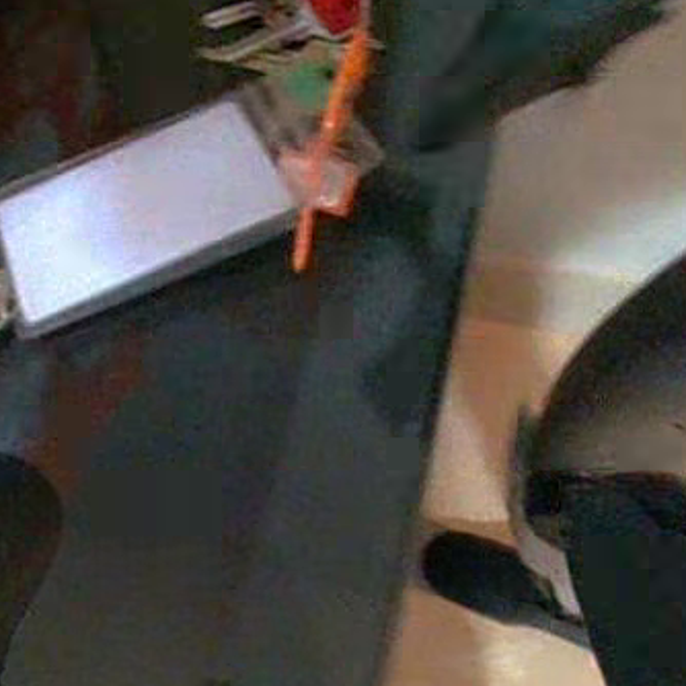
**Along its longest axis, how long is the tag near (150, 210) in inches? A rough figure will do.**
3

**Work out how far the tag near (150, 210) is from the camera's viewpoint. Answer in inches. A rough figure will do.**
9

